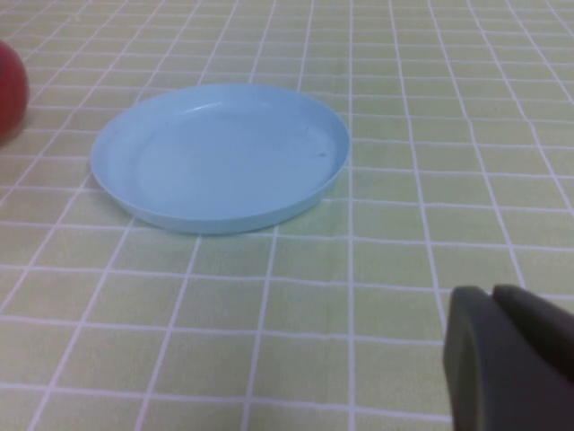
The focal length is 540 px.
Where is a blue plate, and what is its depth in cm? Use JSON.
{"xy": [219, 157], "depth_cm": 42.9}
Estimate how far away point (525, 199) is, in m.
0.387
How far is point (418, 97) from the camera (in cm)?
51.0
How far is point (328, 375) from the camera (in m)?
0.276
